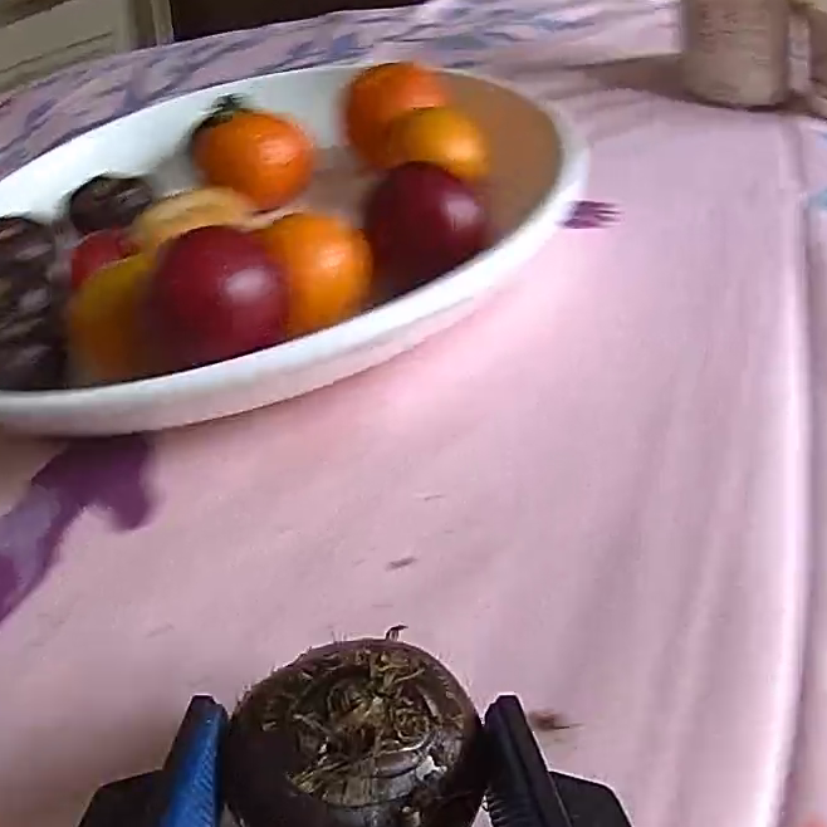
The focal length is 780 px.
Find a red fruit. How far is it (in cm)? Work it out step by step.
Position in the image: (216, 298)
Edges: (146, 309), (283, 275)
Size in the image = √((283 − 146)² + (309 − 275)²) = 141 px
True size ≈ 3.3 cm
Distance from the camera = focal length × true size / size in the image = 780 × 3.3 / 141 = 18.3 cm
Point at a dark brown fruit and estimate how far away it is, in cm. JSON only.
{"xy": [350, 757], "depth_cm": 10.7}
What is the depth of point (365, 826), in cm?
10.3
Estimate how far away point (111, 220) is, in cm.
27.7
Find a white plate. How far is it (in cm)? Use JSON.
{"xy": [510, 185], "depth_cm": 25.1}
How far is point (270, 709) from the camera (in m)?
0.115
